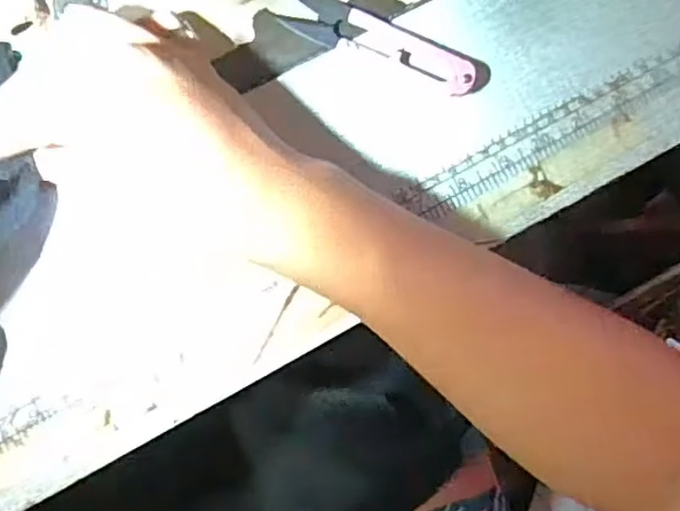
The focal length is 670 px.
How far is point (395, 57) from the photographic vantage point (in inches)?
13.13

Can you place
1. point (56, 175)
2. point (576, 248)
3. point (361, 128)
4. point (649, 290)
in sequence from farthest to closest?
1. point (576, 248)
2. point (649, 290)
3. point (361, 128)
4. point (56, 175)

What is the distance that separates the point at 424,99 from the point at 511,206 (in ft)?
0.234

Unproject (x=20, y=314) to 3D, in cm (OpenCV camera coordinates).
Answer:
(-14.8, 2.7, 31.2)

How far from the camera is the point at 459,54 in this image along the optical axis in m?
0.338

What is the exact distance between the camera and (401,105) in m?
0.335

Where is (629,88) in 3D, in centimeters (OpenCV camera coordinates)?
(15.2, -8.8, 35.3)

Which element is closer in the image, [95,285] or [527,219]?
[95,285]

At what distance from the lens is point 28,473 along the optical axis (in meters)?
0.314

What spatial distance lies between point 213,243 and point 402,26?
14.4cm

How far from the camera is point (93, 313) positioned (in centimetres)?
31.6

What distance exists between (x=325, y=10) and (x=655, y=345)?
22.0cm

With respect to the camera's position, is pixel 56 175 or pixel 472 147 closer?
pixel 56 175

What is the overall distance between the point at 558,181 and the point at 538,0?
0.095m

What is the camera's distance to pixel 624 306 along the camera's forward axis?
0.644 meters

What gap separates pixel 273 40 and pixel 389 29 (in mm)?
59

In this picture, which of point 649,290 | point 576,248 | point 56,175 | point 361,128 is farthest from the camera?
point 576,248

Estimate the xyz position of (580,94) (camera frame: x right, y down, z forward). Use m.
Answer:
(0.126, -0.085, 0.351)

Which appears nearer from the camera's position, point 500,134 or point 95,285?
point 95,285

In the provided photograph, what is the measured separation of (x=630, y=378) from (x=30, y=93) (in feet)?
0.950

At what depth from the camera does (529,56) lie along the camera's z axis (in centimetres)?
34.8

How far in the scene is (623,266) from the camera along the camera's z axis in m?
1.051

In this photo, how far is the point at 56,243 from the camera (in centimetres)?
31.2
